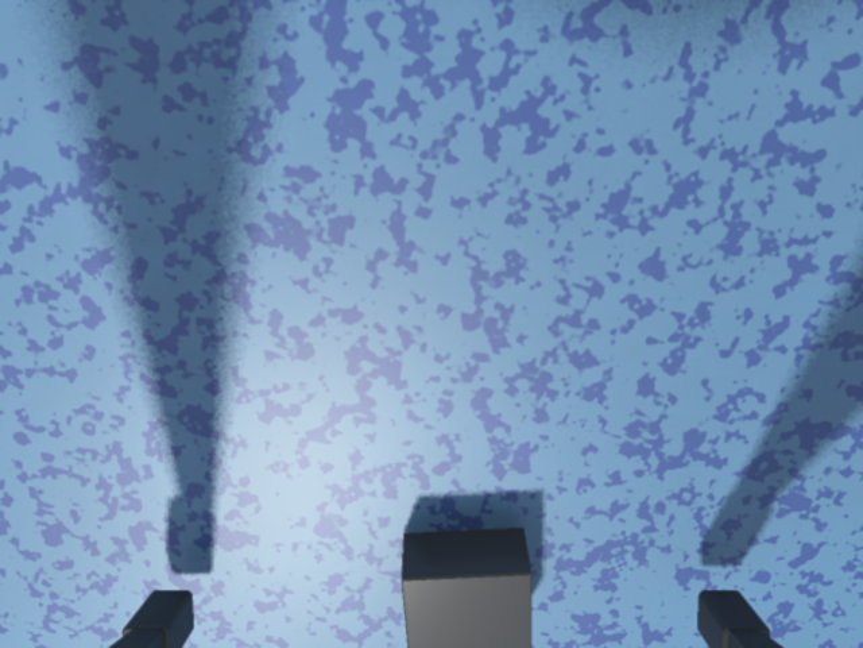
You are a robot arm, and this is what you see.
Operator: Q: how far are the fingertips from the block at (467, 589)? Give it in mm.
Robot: Something like 12 millimetres.
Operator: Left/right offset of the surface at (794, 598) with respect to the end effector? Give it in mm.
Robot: My estimate is 78 millimetres to the right.
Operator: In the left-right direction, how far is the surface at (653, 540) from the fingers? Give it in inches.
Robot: I'd say 1.8 inches to the right.
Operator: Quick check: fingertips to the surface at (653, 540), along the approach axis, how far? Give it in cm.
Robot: Roughly 0.7 centimetres.
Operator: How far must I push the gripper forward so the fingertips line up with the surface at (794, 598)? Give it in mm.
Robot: 11 millimetres in the pointing direction.
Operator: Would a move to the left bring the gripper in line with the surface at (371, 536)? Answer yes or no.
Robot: yes
